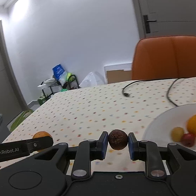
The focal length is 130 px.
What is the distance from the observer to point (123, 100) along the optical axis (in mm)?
384

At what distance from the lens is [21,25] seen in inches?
75.09

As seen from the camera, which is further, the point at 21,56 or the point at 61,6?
the point at 21,56

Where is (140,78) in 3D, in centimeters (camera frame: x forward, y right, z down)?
(50.6, 16.9, -8.0)

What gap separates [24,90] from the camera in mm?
2553

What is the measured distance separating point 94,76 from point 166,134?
1.547 m

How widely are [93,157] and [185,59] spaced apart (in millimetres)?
632

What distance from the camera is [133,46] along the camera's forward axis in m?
1.515

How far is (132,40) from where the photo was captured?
148.5 centimetres

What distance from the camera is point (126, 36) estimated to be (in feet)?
4.856

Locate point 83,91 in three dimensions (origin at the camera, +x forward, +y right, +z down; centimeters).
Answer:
(54.5, -6.0, -2.8)

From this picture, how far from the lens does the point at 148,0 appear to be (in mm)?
1159

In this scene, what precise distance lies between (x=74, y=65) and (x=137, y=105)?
67.74 inches

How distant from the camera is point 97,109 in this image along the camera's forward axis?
37.6 cm

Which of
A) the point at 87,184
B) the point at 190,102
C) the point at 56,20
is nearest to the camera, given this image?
the point at 87,184

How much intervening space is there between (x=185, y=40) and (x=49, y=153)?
27.37 inches
